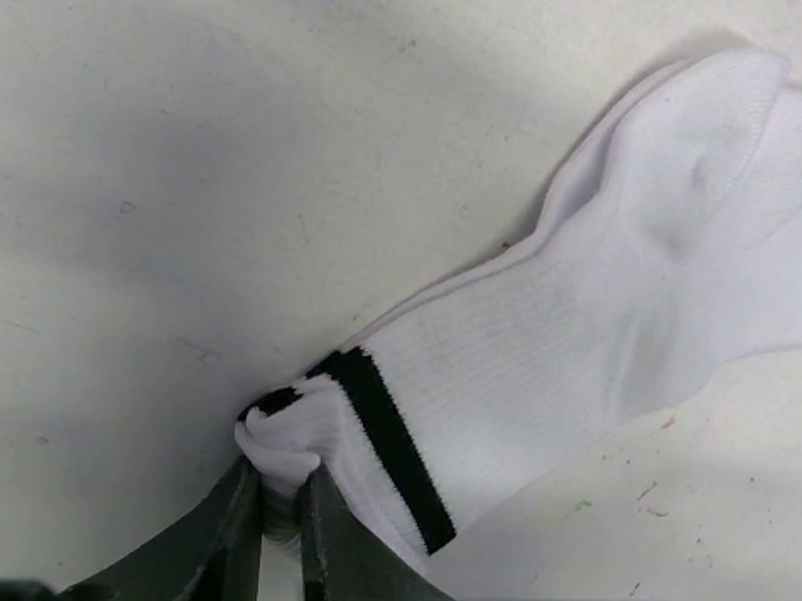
- TCP approach offset of the white sock (mm): 62
- the white sock horizontal side vs hand: right
